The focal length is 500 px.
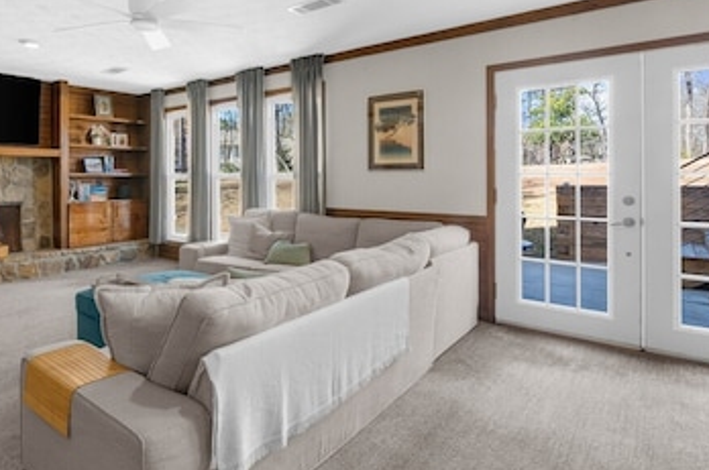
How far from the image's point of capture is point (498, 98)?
14.4 feet

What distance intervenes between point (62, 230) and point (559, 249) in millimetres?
5947

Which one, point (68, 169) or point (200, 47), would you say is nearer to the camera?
point (200, 47)

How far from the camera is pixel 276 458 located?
202 cm

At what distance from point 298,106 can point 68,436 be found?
435 centimetres

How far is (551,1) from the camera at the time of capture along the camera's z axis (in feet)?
12.9

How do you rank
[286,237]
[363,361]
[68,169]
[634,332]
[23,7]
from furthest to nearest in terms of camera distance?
1. [68,169]
2. [286,237]
3. [634,332]
4. [23,7]
5. [363,361]

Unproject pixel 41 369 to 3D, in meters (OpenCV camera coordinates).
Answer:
(-1.23, 0.52, 1.84)

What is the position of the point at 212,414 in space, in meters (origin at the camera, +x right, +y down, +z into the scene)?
(-0.47, 0.57, 1.63)

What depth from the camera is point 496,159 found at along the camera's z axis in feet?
14.6

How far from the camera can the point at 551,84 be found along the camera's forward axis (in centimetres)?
414

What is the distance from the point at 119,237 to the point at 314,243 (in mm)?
3705

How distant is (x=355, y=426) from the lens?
8.59ft

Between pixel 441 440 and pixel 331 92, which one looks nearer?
pixel 441 440

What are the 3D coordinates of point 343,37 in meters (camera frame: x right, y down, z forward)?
(-0.14, -1.93, 4.67)

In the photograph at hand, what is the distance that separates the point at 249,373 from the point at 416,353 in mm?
1666

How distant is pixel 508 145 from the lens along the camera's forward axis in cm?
439

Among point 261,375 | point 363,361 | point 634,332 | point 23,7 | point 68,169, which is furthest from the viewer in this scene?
point 68,169

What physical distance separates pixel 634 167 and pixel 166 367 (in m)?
3.55

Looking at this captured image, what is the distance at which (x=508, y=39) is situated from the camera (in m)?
4.28

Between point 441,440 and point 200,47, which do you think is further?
point 200,47

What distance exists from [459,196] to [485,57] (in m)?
1.24

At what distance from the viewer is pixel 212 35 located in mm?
4286
